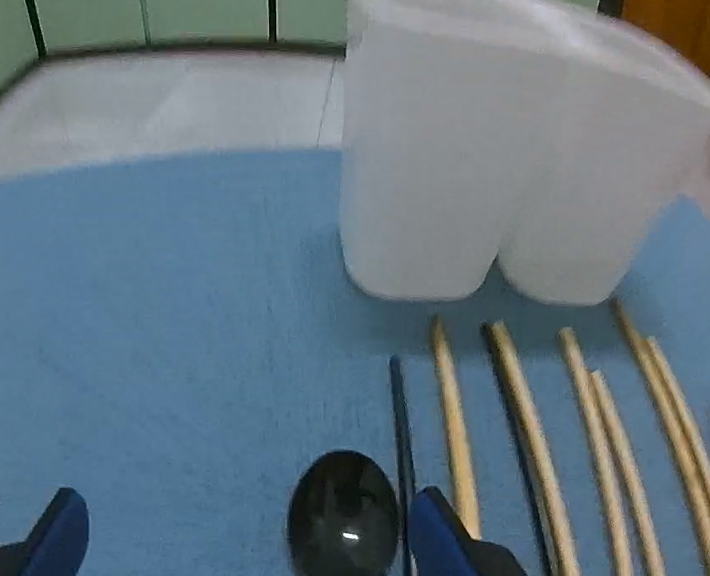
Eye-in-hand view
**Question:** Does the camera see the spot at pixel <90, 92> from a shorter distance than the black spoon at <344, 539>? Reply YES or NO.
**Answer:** NO

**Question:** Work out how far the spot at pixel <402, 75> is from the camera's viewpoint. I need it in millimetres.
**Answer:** approx. 147 mm

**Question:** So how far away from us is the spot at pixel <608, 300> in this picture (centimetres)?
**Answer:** approx. 24.4 cm

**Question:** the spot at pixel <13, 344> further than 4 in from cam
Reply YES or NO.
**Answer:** YES

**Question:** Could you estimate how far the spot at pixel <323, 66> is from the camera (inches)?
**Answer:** approx. 65.1 in

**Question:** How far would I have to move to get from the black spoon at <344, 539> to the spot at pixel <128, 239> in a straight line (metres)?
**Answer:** approx. 0.174 m

